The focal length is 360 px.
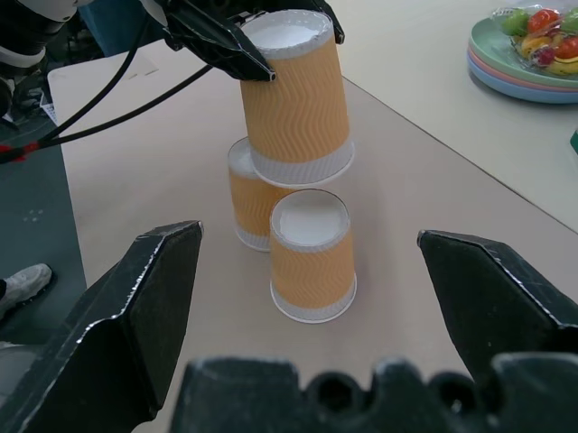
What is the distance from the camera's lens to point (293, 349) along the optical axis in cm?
25.6

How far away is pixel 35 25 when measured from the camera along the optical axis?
262mm

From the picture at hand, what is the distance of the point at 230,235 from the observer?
33.0 centimetres

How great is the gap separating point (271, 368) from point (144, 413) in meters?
0.036

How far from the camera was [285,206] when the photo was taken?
0.236 meters

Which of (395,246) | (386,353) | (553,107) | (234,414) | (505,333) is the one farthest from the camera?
(553,107)

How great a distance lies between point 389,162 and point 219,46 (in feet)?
0.828

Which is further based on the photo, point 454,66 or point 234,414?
point 454,66

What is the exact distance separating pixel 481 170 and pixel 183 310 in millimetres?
371

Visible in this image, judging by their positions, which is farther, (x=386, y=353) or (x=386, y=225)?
(x=386, y=225)

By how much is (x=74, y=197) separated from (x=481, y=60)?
1.658ft

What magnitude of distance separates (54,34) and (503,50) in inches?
20.39

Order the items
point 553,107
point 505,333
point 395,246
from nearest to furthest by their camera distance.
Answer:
point 505,333 → point 395,246 → point 553,107

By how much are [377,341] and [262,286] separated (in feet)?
0.322

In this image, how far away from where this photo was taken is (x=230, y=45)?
182 millimetres

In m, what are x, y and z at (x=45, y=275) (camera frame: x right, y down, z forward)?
(-0.830, 0.210, 1.231)

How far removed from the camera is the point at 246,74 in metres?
0.189

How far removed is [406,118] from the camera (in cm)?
43.8

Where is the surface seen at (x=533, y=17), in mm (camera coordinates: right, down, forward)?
(302, -240, 431)

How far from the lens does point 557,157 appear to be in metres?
0.369

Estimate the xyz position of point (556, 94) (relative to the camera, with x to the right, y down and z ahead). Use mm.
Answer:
(308, -137, 400)

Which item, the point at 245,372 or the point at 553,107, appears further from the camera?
the point at 553,107

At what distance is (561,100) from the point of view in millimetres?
406
